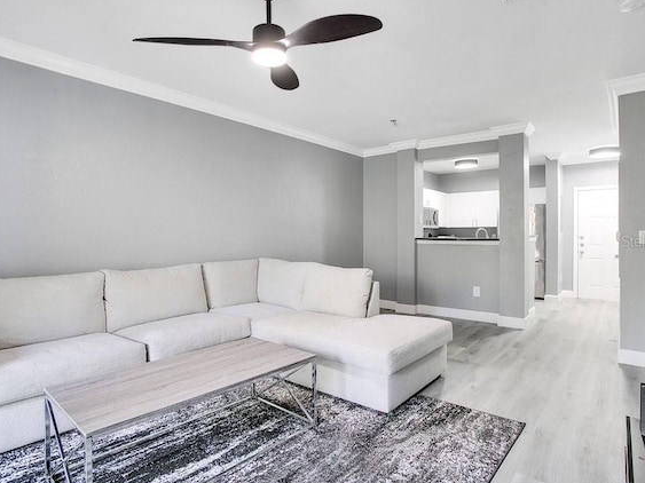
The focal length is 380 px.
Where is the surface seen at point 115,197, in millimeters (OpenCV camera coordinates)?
(-1805, -384, 3308)

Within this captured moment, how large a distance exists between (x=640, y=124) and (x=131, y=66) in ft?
14.8

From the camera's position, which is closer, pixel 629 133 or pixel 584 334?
pixel 629 133

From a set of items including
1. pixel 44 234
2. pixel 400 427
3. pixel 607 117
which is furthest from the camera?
pixel 607 117

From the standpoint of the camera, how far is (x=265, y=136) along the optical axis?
4638 mm

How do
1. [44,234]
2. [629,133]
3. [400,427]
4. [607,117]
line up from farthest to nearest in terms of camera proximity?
[607,117], [629,133], [44,234], [400,427]

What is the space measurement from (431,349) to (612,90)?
119 inches

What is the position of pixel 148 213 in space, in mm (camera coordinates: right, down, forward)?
(-1621, -261, 3536)

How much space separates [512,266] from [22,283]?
4.98m

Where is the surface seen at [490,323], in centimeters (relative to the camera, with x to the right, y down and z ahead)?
(225, 109, 506)

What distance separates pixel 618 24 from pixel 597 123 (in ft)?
8.56

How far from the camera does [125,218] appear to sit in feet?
11.1

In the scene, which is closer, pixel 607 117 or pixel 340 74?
pixel 340 74

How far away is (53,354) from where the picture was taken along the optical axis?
2262mm

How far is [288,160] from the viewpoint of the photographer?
4.96 meters

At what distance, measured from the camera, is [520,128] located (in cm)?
467

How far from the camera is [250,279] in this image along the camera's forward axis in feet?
13.3

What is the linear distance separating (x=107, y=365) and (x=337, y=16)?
94.4 inches

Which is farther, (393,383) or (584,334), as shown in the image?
(584,334)

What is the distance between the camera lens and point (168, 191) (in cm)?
369

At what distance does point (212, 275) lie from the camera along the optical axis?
375 centimetres

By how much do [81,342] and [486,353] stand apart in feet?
11.5

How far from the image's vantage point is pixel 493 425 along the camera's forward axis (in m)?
2.36
